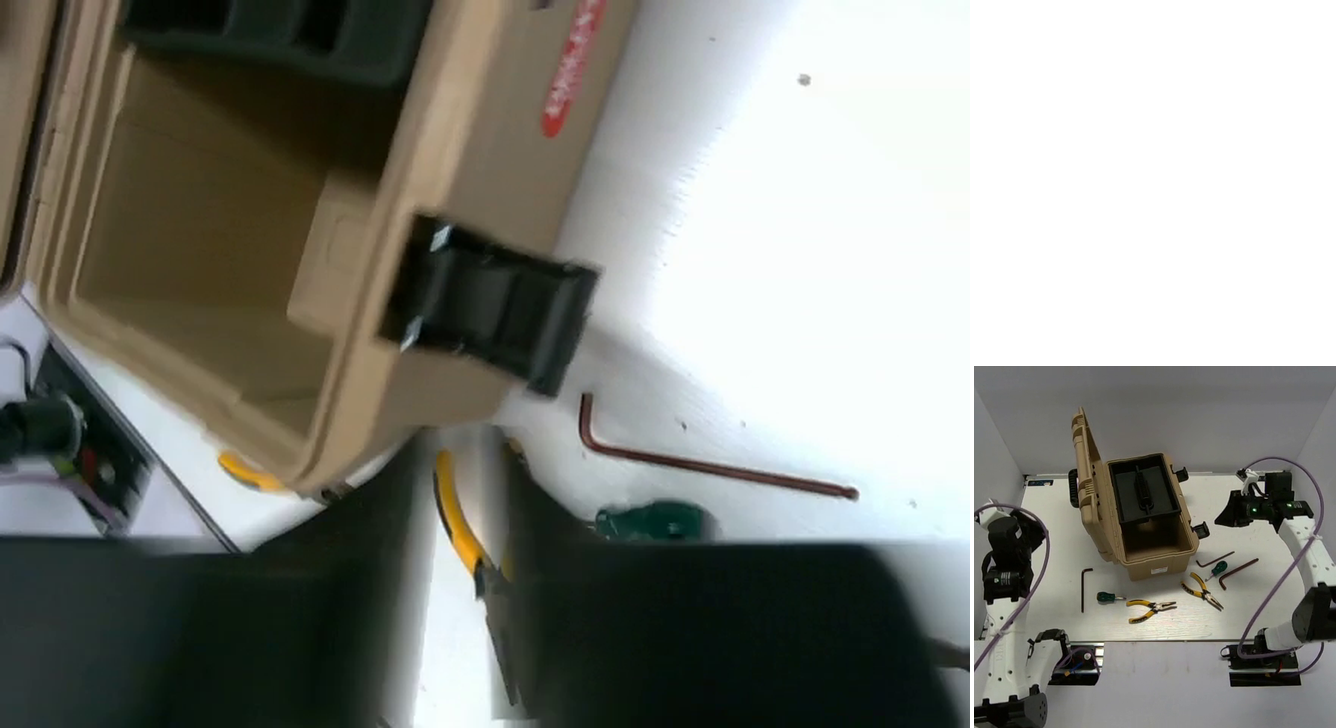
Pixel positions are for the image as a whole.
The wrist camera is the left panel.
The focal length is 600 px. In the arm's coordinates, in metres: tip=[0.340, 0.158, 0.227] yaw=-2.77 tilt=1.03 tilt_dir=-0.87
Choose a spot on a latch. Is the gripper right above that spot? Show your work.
Latch: pixel (485, 312)
Spot straight below the gripper: (650, 423)
Error right in the picture: about -0.026 m
Error up in the picture: about 0.043 m
Picture right, in the arm's axes = (cos(yaw), sin(yaw)) = (cos(-2.77), sin(-2.77)) = (-0.932, -0.363)
Picture up, in the arm's axes = (-sin(yaw), cos(yaw)) = (0.363, -0.932)
Move = error right * picture right + error up * picture up = -0.026 * (-0.932, -0.363) + 0.043 * (0.363, -0.932) = (0.040, -0.031) m
Target = tip + move = (0.340, 0.158) + (0.040, -0.031) = (0.380, 0.127) m
Distance to move = sqrt(0.040^2 + (-0.031)^2) = 0.051 m
Lined up (within 0.02 m)? 0.051 >= 0.02, so no
